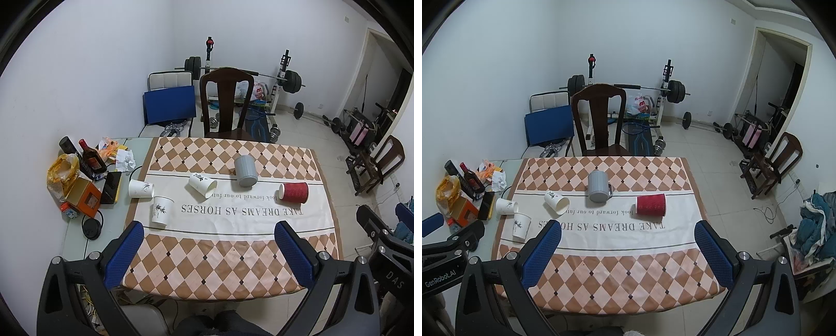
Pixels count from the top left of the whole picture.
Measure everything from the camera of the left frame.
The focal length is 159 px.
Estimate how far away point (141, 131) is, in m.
1.268
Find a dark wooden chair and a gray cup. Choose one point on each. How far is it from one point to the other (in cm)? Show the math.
Dark wooden chair: pixel (226, 103), depth ≈ 113.5 cm
Gray cup: pixel (245, 171), depth ≈ 58.0 cm
Offset in the image plane ≈ 53.7 cm
Depth offset = 113.5 − 58.0 = 55.5 cm
Distance = √(offset in the image plane² + depth offset²) = √(53.7² + 55.5²) = 77.2 cm
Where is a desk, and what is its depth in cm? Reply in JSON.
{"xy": [232, 261], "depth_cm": 46.2}
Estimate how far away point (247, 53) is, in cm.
167.9
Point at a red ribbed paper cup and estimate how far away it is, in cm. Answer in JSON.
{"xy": [294, 193], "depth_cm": 54.3}
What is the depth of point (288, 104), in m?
2.297
